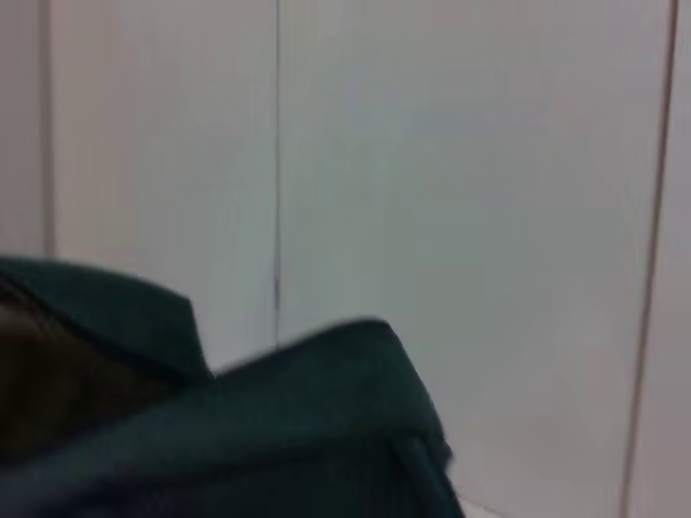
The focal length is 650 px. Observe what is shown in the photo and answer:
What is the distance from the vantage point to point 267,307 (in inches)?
25.94

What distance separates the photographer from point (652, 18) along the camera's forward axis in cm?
36.1

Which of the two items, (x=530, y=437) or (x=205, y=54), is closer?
(x=530, y=437)

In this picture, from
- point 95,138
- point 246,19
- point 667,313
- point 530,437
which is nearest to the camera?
point 667,313

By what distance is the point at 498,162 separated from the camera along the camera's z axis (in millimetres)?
442

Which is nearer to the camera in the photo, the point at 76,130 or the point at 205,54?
the point at 205,54

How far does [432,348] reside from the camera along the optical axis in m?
0.503

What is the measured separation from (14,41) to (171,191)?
0.645 m

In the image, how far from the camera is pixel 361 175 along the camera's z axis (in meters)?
0.541

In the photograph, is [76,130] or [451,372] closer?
[451,372]

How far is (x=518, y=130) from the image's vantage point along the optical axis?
429 millimetres

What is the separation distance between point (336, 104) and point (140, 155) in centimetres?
38.7

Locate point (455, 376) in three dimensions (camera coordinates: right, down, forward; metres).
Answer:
(0.076, 0.086, 0.490)

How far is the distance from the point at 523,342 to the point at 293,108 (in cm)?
30.3

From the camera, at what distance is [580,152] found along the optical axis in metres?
0.399

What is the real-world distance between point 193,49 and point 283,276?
28.6 cm

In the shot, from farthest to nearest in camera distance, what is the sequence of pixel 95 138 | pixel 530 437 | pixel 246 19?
pixel 95 138
pixel 246 19
pixel 530 437

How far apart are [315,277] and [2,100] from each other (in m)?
0.902

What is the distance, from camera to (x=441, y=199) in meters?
0.481

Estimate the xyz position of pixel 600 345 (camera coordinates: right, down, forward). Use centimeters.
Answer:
(15.2, 5.2, 40.3)

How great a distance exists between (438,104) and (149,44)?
1.570 ft

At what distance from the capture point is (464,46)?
454mm

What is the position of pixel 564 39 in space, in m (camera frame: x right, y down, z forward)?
(0.128, -0.135, 0.401)
